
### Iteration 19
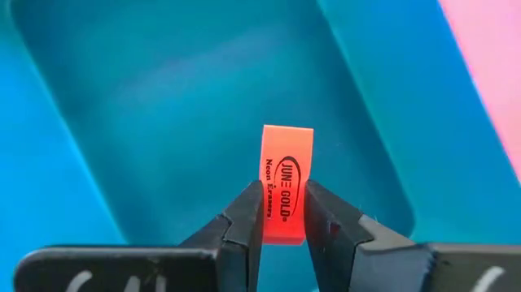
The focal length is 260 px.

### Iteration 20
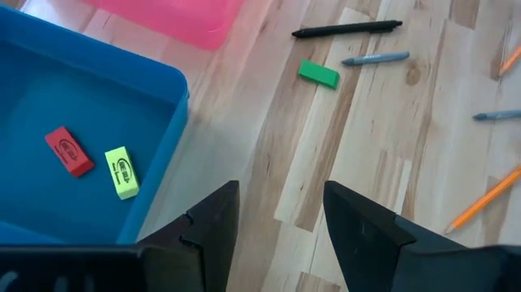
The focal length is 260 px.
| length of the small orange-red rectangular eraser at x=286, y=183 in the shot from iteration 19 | 0.046 metres. |
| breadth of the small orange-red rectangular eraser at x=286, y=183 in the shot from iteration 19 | 0.017 metres. |
